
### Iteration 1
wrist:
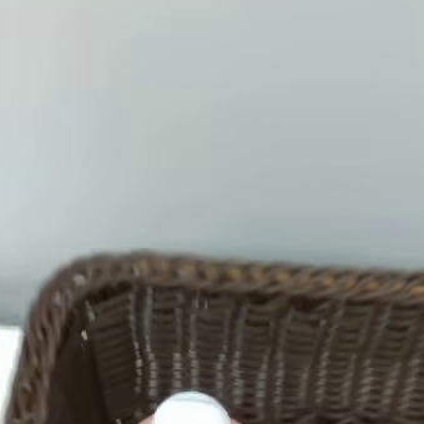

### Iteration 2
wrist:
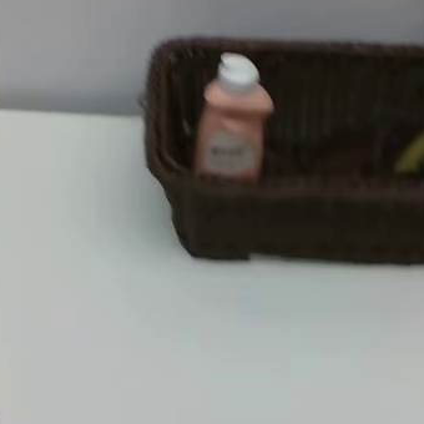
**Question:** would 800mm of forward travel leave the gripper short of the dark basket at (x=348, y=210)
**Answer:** no

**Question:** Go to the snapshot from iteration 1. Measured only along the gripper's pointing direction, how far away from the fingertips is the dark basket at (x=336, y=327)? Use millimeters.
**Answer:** 199mm

